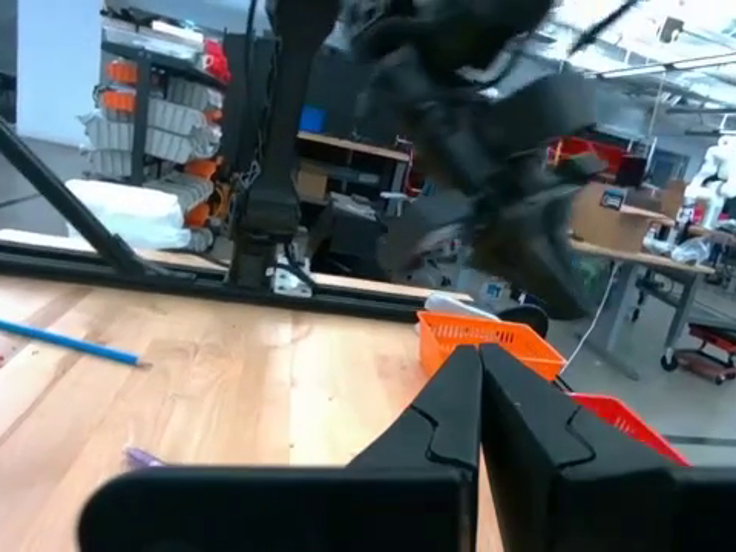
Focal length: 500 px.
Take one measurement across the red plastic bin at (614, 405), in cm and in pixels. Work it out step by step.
Actual size ≈ 9.5 cm
Opposite edges: (586, 394), (681, 454)
Size in pixels = √((681 − 586)² + (454 − 394)²) = 112 px
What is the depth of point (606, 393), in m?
2.780
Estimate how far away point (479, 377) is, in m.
0.087
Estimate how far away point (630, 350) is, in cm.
357.2
